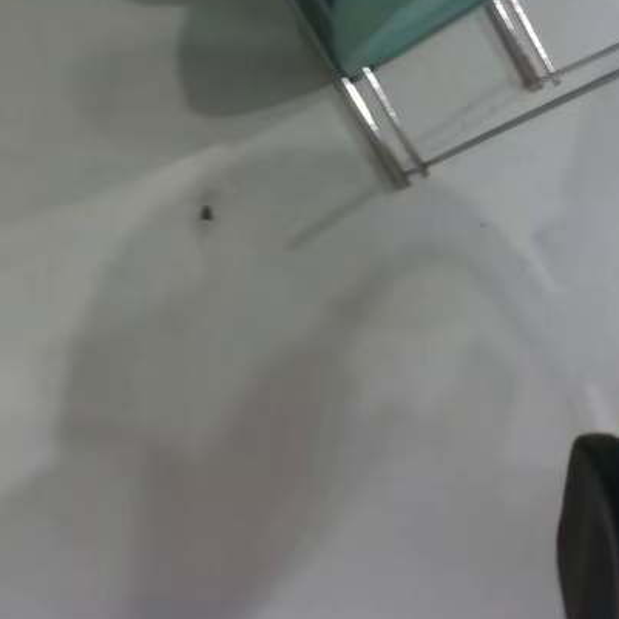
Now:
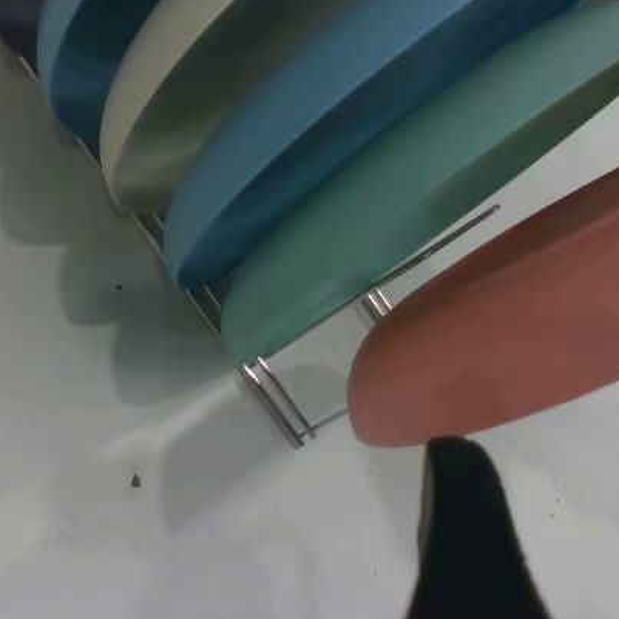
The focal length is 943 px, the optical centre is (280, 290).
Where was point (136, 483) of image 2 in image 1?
[206, 216]
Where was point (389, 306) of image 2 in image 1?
[523, 19]
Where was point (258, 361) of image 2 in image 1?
[363, 74]
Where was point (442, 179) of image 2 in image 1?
out of view
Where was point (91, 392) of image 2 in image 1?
[155, 95]
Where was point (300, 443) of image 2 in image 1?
[406, 183]
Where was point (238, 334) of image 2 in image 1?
[365, 14]
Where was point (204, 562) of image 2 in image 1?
[288, 316]
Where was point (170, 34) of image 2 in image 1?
out of view
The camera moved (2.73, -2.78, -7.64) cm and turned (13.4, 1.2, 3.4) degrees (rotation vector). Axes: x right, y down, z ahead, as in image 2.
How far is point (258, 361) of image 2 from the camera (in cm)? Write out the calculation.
In image 1: (363, 74)
Lens distortion: small
Without the rotation = (363, 74) rotated by (-13.4, -1.2, -3.4) degrees = (335, 294)
Disparity in x = 335 - 258 = 77 px
Pixels from centre = 335 - 280 = 55 px
Depth = (focal length * move right - pixels from centre * move ahead) / disparity = (943 * 2.73 - 55 * (-7.64)) / 77 = (2574.39 - (-420.2)) / 77 = 2994.59 / 77 = 38.9 cm
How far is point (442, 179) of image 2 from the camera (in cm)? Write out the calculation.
In image 1: out of view, so can't triangulate
Depth by eye ~ 25.1 cm
